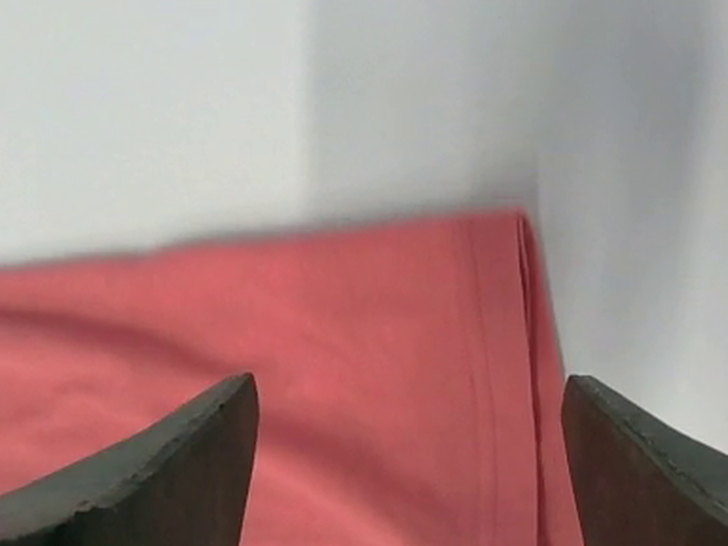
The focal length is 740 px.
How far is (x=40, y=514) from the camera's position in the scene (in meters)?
0.073

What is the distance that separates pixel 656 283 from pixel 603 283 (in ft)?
0.057

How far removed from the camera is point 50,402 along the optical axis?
0.325 meters

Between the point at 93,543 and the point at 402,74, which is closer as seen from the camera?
the point at 93,543

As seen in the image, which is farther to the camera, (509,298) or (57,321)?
(57,321)

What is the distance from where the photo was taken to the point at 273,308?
0.277 m

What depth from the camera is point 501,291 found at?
243mm

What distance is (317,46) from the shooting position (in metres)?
0.269

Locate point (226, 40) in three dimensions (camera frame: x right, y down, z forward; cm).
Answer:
(-5.3, -9.0, 28.4)

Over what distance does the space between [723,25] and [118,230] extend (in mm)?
245

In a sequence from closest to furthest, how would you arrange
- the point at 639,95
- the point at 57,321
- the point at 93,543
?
the point at 93,543 → the point at 639,95 → the point at 57,321

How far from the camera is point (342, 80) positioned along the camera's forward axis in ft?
0.870

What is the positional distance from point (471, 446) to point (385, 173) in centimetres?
10.3

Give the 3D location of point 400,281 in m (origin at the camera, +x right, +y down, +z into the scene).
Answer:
(0.014, 0.004, 0.256)

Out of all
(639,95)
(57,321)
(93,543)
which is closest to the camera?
(93,543)

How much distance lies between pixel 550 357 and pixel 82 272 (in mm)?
201

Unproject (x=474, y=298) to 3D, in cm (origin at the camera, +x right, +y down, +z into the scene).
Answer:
(3.9, 0.9, 24.6)

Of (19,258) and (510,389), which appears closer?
(510,389)

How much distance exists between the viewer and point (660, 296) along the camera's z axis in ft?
0.761

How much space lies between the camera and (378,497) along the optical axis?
10.45 inches

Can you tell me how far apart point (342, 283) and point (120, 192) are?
0.114 metres

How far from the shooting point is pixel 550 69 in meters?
0.235

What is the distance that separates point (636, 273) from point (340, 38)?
0.135m
